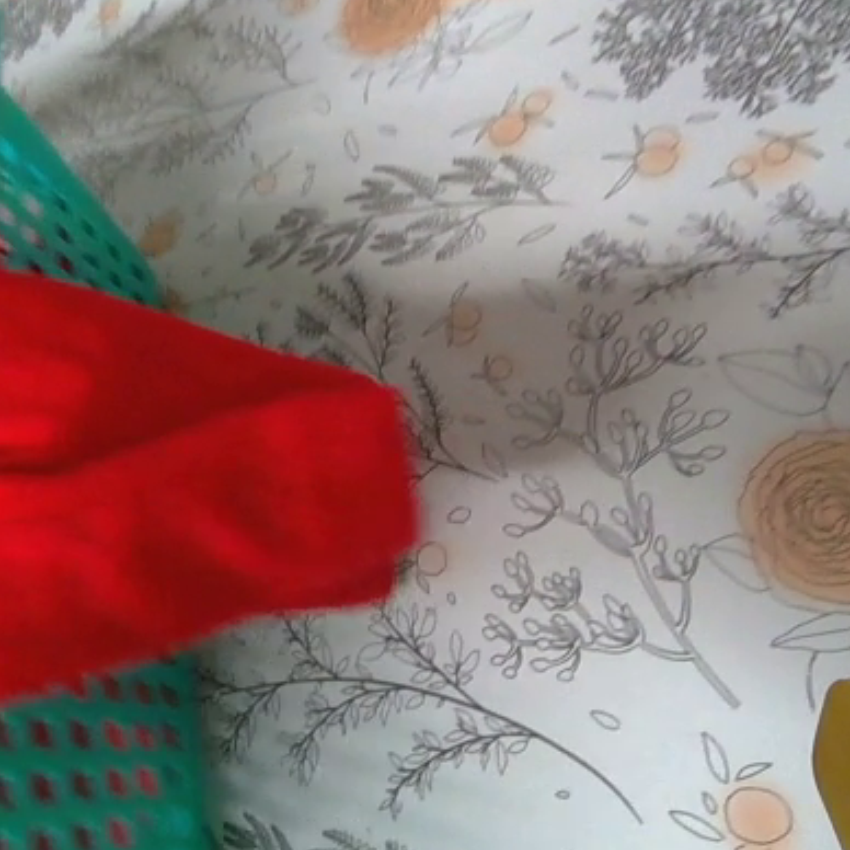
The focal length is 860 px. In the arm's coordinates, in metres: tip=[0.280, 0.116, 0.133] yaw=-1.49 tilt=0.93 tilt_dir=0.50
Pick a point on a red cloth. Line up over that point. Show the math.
Red cloth: at (14, 461)
Spot straight below the gripper: (645, 730)
Error right in the picture ~ -0.075 m
Error up in the picture ~ 0.044 m
Picture right, in the arm's axes = (cos(yaw), sin(yaw)) = (cos(-1.49), sin(-1.49)) = (0.081, -0.997)
Picture up, in the arm's axes = (-sin(yaw), cos(yaw)) = (0.997, 0.081)
Move = error right * picture right + error up * picture up = -0.075 * (0.081, -0.997) + 0.044 * (0.997, 0.081) = (0.038, 0.078) m
Goal = tip + move = (0.280, 0.116) + (0.038, 0.078) = (0.318, 0.194) m
Length of the move = sqrt(0.038**2 + 0.078**2) = 0.087 m
Lined up before moving (within 0.02 m)? 0.087 >= 0.02, so no
